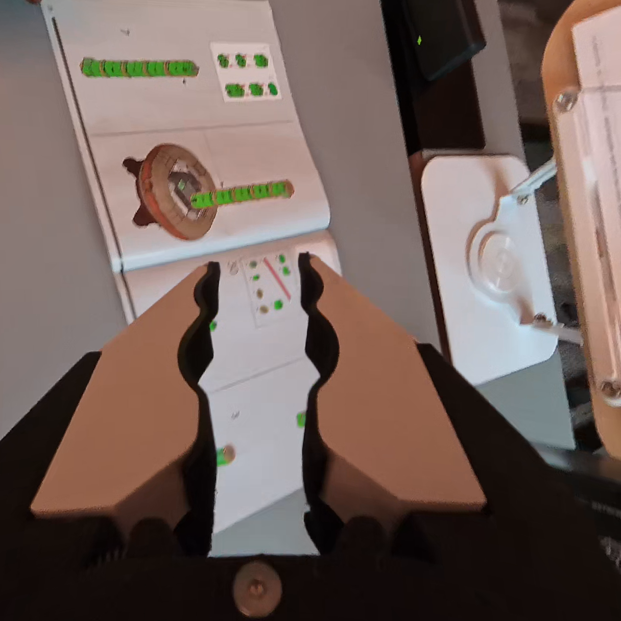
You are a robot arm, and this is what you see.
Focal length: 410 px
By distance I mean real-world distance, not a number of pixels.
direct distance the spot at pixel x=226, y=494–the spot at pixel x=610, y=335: 27.9 cm.
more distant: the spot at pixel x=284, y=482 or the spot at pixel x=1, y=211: The spot at pixel x=284, y=482.
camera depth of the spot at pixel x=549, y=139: 176.7 cm.
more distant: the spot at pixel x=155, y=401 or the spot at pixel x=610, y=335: The spot at pixel x=610, y=335.
